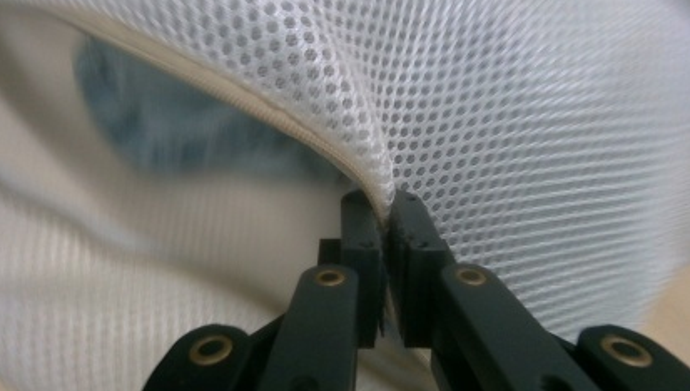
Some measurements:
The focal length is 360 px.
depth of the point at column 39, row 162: 14 cm
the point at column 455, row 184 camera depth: 13 cm
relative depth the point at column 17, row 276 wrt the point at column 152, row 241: -3 cm
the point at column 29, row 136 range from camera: 14 cm
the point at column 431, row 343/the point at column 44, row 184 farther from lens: The point at column 44, row 184
